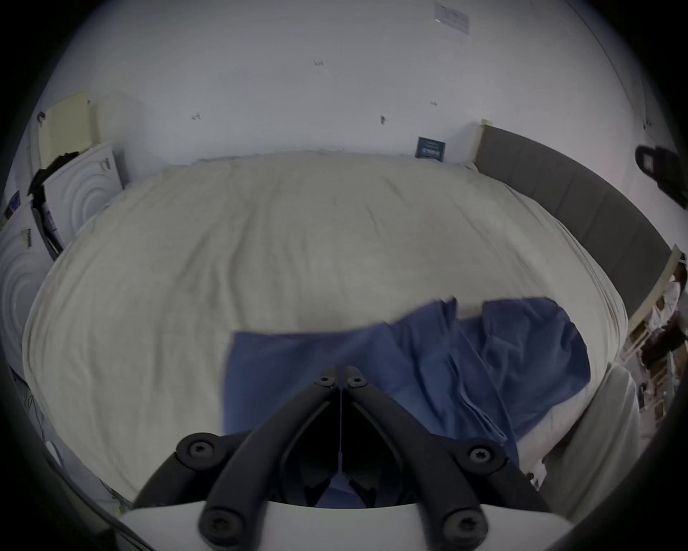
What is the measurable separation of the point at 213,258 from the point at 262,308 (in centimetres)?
12.3

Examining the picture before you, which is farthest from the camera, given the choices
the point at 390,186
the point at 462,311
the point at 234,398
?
the point at 390,186

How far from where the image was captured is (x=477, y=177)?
740 mm

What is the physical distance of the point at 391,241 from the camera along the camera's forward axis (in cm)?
31.5

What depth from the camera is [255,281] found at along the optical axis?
0.762 feet

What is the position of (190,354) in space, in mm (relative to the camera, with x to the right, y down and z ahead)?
(-154, 79, 158)

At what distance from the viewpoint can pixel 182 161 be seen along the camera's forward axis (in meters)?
0.787

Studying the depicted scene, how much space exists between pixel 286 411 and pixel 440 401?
0.149 meters

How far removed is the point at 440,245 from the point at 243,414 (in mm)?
354

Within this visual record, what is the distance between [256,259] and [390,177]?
0.469 m

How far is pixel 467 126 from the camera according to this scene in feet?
2.748

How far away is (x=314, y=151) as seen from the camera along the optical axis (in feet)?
2.644

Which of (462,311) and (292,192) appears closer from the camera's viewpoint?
(462,311)

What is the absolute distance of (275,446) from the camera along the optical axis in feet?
0.146

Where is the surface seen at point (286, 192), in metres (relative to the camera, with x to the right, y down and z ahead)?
(-0.126, -0.184, 0.410)

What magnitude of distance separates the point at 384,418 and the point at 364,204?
389 millimetres

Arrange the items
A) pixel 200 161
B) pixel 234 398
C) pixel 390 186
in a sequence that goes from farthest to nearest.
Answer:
pixel 200 161
pixel 390 186
pixel 234 398

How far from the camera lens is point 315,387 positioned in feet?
0.275

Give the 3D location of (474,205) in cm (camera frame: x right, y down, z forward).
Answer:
(36.3, -19.8, 47.1)

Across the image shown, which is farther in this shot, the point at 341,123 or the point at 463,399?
the point at 341,123

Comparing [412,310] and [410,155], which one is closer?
[412,310]

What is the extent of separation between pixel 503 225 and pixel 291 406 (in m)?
0.585

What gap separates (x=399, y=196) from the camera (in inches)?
17.51
